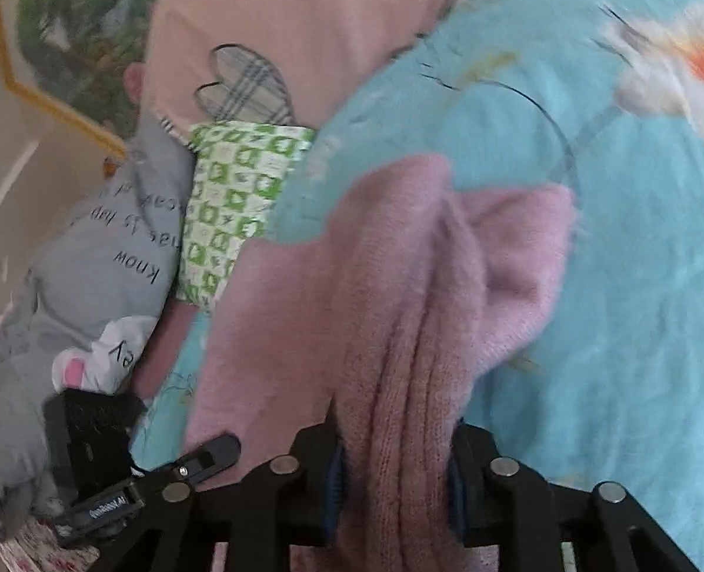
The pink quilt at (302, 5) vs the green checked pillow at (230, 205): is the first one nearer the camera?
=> Yes.
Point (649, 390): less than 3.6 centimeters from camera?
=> No.
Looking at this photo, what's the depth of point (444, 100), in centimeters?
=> Maybe 22.5 centimeters.
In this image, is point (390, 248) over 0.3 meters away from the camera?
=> No.
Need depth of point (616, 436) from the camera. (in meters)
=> Looks like 0.080 meters.
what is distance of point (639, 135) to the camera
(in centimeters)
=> About 10.5 centimeters from the camera.
